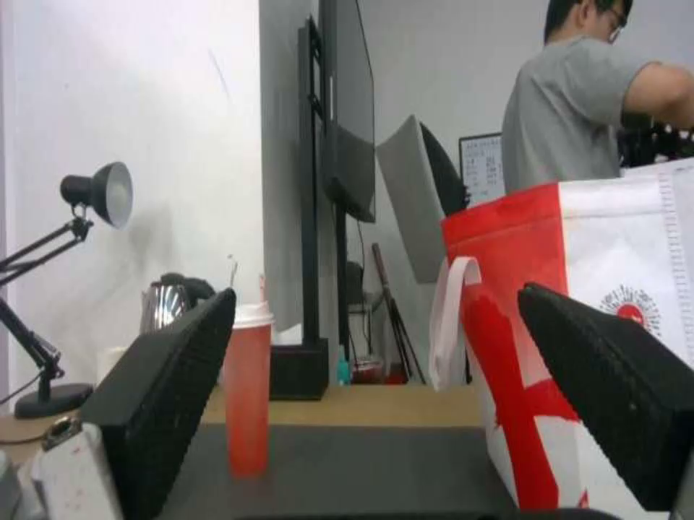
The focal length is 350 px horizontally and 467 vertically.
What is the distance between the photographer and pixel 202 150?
992 millimetres

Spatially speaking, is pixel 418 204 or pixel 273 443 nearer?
pixel 273 443

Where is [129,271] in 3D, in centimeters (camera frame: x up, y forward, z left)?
(-2.1, 103.4, 64.8)

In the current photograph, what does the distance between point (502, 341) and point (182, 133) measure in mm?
965

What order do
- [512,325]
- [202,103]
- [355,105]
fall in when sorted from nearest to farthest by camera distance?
[512,325], [202,103], [355,105]

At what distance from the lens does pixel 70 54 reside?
1.06 m

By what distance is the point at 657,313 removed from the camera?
0.29m

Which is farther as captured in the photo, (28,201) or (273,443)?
(28,201)

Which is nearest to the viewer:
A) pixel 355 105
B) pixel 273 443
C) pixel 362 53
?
pixel 273 443

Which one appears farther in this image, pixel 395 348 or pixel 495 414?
pixel 395 348

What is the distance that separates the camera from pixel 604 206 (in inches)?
11.90

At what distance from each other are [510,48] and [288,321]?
2.67 m

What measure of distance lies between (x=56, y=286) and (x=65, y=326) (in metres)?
0.10

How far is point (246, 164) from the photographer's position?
0.97 meters

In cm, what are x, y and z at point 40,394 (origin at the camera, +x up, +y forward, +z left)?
(-23.7, 83.1, 73.6)

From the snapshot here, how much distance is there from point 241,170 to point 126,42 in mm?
476

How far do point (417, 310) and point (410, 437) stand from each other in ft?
8.16

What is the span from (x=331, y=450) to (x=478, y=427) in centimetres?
27.8

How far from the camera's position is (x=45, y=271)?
3.545 ft

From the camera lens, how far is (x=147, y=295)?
2.898ft

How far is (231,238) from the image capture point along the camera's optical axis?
3.210 feet

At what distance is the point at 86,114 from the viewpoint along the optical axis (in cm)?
105.5

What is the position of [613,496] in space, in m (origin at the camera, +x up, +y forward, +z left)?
(-0.143, 0.282, -0.216)
